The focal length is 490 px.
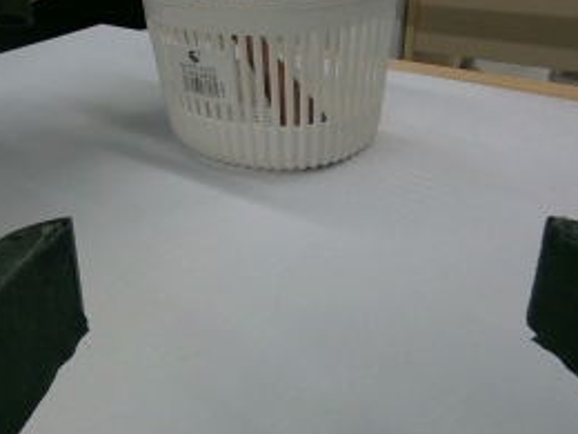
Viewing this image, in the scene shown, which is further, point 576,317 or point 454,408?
point 454,408

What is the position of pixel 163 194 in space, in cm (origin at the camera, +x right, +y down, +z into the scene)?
(-7.3, -1.3, 27.6)

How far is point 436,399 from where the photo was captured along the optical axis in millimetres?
166

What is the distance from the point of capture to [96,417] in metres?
0.16

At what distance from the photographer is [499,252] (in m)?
0.23

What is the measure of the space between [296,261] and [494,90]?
10.46 inches

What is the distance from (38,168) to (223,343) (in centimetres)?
20.2

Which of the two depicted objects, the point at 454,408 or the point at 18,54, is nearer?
the point at 454,408

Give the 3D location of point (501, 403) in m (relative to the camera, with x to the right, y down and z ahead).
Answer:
(0.070, 0.061, 0.164)

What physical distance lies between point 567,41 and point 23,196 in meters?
1.38

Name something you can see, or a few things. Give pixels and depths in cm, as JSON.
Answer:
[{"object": "basket", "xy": [274, 81], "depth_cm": 25.9}]

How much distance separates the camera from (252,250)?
233 mm

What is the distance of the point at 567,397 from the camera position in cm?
16.6

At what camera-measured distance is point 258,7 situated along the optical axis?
23.2 centimetres

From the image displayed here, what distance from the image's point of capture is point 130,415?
16.1 centimetres

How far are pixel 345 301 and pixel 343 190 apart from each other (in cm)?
8.9

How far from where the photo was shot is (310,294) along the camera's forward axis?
208 mm

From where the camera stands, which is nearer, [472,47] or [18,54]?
[18,54]
